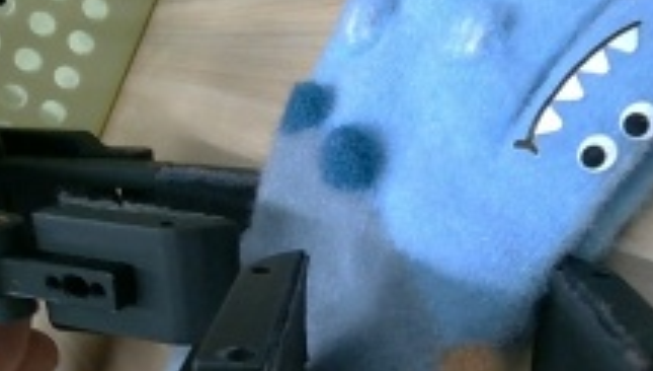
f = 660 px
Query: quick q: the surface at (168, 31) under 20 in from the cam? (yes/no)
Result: Yes
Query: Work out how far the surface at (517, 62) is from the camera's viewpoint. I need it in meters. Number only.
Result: 0.116
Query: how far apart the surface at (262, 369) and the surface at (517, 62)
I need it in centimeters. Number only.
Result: 7.5
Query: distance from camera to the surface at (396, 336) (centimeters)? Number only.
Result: 11.3
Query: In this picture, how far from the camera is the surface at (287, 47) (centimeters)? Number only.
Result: 20.3
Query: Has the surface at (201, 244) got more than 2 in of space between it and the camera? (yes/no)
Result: Yes
